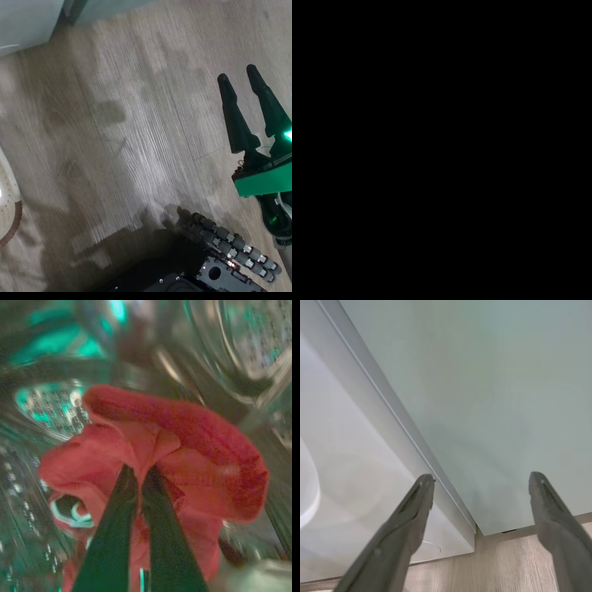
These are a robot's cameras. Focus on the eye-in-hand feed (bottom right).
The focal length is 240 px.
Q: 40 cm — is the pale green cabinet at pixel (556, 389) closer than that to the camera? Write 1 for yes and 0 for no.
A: 1
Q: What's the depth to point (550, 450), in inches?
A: 11.2 in.
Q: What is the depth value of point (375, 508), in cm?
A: 36.7 cm.
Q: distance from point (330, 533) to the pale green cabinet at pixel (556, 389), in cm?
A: 41.8 cm.
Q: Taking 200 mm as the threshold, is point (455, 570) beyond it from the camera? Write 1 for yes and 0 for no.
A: 1
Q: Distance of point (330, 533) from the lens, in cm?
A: 42.4 cm.
